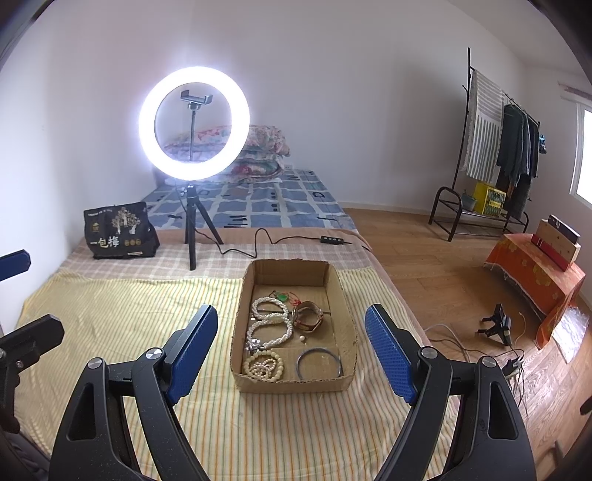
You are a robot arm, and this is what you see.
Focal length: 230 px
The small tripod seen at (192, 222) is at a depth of 51.5 cm.
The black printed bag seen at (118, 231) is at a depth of 49.5 cm.
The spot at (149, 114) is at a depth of 36.4 cm.
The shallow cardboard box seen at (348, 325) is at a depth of 33.8 cm.
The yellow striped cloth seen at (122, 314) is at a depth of 35.8 cm.
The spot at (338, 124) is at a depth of 152.1 cm.
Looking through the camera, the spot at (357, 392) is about 28.1 cm away.
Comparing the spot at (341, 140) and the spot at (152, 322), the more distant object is the spot at (341, 140).
